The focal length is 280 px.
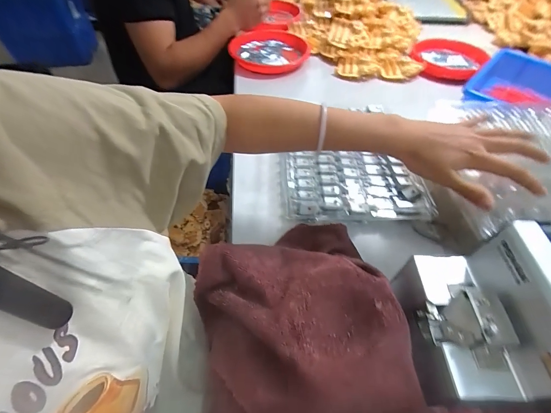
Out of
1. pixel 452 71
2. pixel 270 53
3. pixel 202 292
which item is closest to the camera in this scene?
pixel 202 292

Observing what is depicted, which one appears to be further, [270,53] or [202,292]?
[270,53]

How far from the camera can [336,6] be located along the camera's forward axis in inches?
30.72

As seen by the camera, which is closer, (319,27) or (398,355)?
(398,355)

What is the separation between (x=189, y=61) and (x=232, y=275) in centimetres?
68.0

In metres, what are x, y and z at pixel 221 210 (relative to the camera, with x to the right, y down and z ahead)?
(-0.201, 0.014, 1.040)

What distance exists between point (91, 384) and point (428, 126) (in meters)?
0.389

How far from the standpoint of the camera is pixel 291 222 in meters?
0.407

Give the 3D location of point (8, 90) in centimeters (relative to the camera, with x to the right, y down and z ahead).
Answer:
(-15.5, -6.7, 16.2)

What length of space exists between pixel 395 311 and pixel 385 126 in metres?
0.194

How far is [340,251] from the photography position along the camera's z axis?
1.112ft

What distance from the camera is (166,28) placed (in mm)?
700

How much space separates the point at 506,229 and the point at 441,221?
0.164 metres

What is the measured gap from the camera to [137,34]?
0.707m

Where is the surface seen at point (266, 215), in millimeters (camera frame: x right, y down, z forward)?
(-13, 14, 408)

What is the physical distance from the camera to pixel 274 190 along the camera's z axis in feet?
1.461

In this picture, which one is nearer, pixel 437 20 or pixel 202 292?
pixel 202 292

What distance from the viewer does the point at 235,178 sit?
1.567 ft

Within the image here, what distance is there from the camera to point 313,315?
0.905 ft

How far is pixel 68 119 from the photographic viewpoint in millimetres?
183

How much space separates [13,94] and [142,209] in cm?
12.6

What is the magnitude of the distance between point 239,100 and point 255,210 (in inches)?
6.16

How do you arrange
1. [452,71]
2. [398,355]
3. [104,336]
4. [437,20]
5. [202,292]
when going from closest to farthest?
[104,336] < [398,355] < [202,292] < [452,71] < [437,20]
